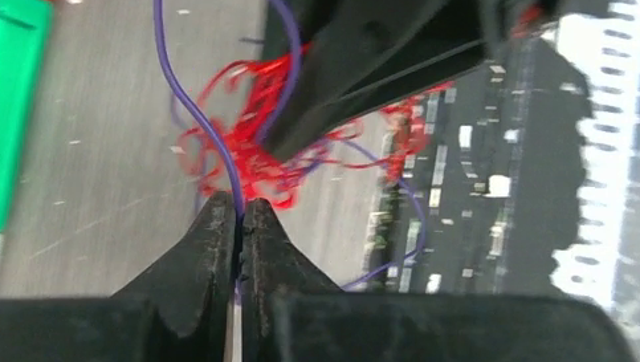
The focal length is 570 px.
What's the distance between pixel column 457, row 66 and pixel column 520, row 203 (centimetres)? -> about 18.2 centimetres
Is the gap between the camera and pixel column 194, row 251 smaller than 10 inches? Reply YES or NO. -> YES
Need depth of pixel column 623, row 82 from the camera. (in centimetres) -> about 35.3 centimetres
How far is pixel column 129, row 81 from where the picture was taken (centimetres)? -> about 30.8 centimetres
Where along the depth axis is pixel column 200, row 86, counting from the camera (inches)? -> about 12.4 inches
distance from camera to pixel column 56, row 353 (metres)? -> about 0.032 metres
